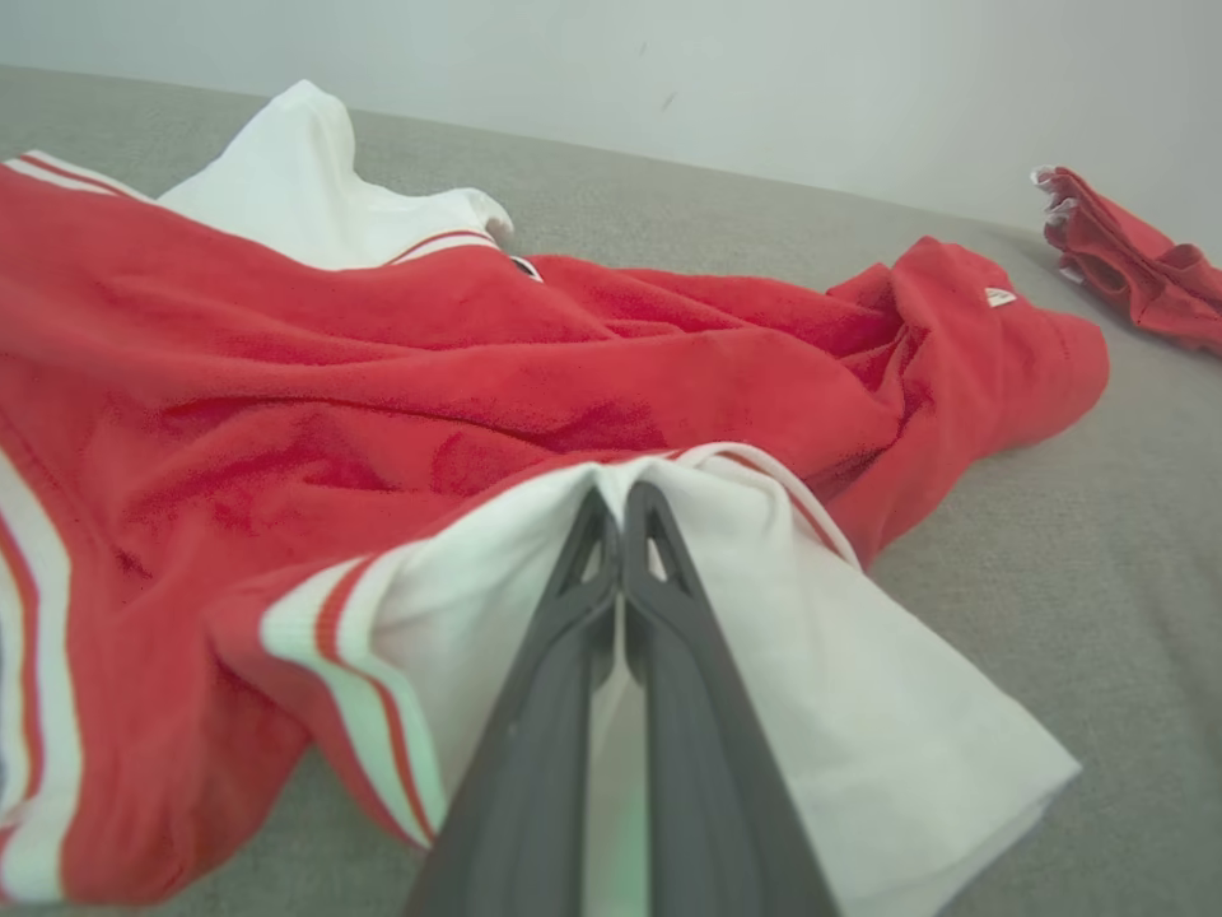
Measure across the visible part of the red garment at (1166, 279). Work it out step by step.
Real size ≈ 5.3 cm
Endpoints: (1138, 326), (1187, 245)
Apparent size = √((1187 - 1138)² + (326 - 245)²) = 95 px
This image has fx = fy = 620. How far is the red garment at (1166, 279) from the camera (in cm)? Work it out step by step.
Depth = focal length × real size / apparent size = 620 × 5.3 / 95 = 34.6 cm
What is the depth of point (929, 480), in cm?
17.3
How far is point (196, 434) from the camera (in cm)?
15.1
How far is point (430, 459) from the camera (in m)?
0.152
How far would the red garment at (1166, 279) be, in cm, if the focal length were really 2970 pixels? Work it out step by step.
Depth = focal length × real size / apparent size = 2970 × 5.3 / 95 = 165.7 cm
